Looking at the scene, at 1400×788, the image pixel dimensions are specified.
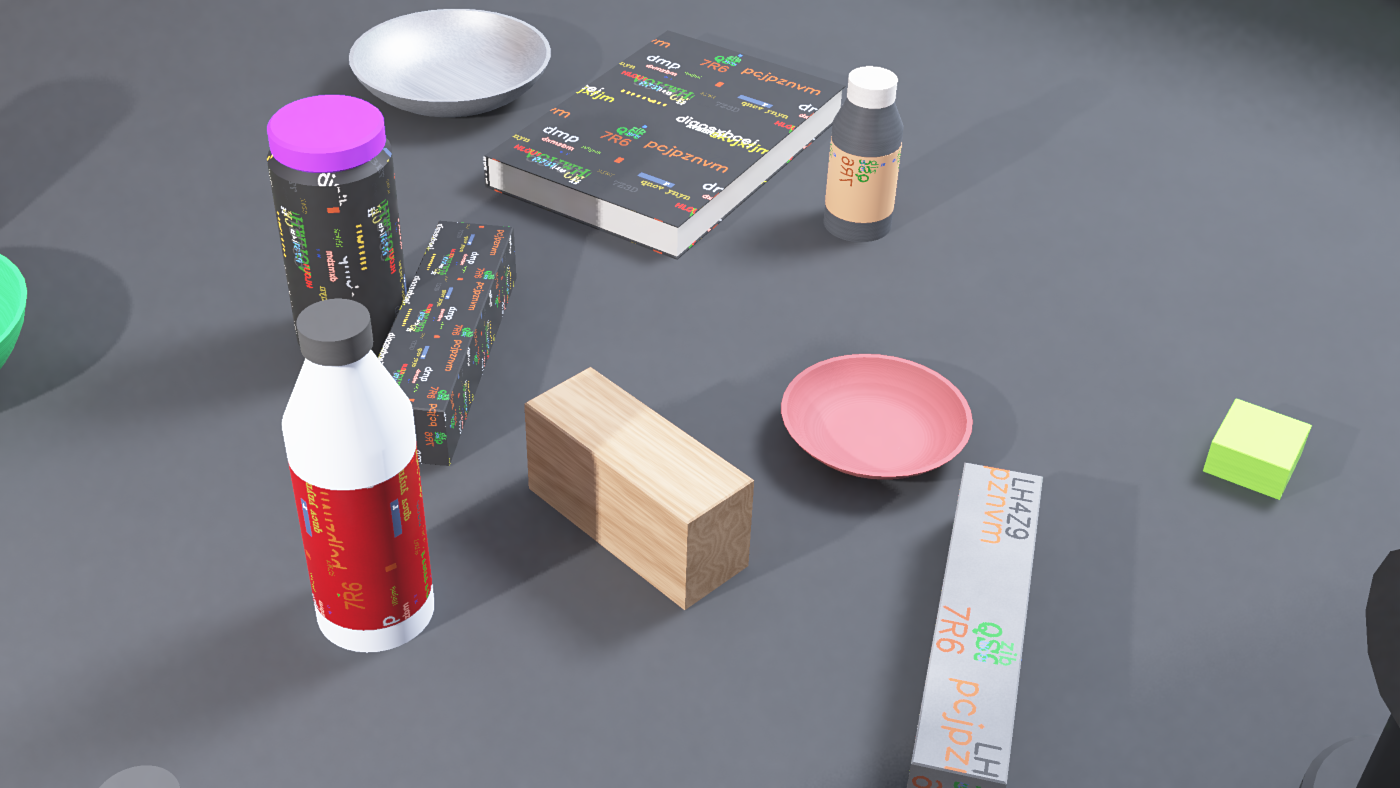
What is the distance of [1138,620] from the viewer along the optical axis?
0.771 metres

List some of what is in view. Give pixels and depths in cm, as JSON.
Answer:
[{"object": "bottle", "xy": [357, 485], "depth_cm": 67.6}, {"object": "jar", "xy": [337, 207], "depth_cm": 83.3}]

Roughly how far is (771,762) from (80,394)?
1.481 feet

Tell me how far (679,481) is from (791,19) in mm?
630

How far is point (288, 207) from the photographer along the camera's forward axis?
839 millimetres

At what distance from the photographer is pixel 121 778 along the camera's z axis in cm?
55.1

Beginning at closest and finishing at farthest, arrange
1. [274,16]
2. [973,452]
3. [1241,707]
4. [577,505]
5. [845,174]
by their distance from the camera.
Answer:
[1241,707] < [577,505] < [973,452] < [845,174] < [274,16]

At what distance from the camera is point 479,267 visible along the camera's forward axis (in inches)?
36.25

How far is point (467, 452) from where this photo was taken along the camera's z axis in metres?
0.853

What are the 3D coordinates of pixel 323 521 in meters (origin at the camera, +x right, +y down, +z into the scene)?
(-0.165, 0.056, 0.690)

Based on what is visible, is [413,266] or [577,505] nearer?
[577,505]

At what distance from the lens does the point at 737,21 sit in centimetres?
126.7

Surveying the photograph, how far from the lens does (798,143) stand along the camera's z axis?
1104 millimetres

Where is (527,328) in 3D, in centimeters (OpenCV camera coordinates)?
(-10.3, -3.9, 94.1)

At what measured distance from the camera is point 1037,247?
3.362ft

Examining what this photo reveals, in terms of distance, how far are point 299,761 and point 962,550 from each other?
318 mm

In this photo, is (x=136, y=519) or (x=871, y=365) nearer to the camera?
(x=136, y=519)

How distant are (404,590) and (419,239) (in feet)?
1.132
